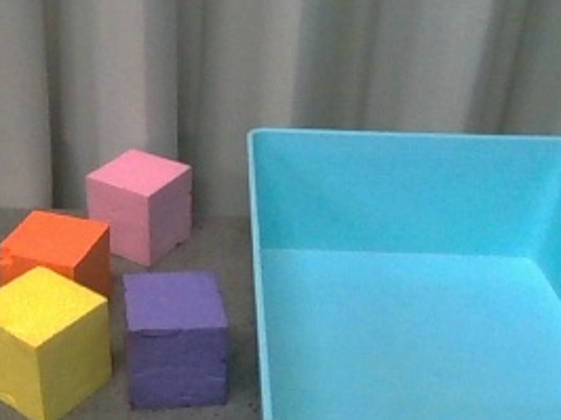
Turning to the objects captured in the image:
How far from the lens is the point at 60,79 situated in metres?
0.693

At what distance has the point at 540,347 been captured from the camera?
58.8cm

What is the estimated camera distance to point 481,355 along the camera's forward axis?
572 millimetres

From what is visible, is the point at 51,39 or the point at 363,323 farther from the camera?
the point at 51,39

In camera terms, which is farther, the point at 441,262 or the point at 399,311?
the point at 441,262

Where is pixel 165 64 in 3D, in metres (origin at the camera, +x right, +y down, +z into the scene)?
(-0.092, -0.116, 0.667)

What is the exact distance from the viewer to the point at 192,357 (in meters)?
0.482

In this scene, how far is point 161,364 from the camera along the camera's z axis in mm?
480

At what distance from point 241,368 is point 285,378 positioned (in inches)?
1.14

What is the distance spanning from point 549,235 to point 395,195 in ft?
0.388

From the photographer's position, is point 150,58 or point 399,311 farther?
point 150,58

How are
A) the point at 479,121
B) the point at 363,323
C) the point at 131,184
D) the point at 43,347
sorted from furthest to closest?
the point at 479,121 > the point at 131,184 > the point at 363,323 > the point at 43,347

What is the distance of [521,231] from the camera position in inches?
26.86

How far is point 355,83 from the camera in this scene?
0.740 meters

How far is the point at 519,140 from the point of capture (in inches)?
25.66

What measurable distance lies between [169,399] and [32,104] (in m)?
0.307

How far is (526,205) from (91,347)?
1.184ft

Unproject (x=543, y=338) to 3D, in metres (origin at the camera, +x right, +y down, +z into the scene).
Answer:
(0.175, 0.088, 0.596)

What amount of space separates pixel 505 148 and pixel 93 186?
1.015 ft

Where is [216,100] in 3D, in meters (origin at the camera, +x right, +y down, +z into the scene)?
(-0.056, -0.093, 0.722)

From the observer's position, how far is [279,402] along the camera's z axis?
512 millimetres

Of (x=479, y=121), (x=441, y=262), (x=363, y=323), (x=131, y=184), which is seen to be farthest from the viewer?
(x=479, y=121)

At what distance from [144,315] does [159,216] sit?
0.171 meters
